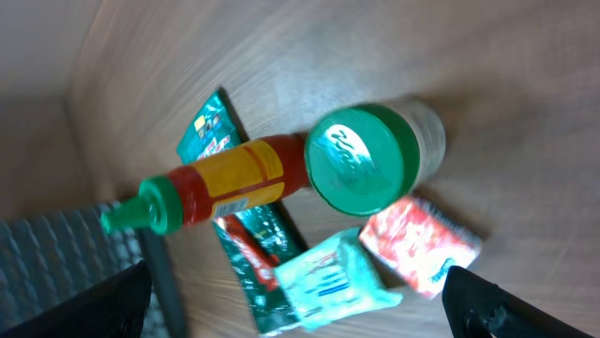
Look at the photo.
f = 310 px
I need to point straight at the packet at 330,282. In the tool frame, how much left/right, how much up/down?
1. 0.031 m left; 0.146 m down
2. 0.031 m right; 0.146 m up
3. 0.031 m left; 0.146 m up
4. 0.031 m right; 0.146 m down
4

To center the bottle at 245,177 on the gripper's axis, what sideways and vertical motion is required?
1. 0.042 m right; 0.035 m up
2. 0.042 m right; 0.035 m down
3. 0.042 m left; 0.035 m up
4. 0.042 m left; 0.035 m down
4

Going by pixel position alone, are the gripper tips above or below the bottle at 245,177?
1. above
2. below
2

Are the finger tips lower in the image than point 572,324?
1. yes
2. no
2

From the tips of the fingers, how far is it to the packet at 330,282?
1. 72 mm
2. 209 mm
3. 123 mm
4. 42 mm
2

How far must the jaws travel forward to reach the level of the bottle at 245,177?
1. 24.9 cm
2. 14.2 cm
2

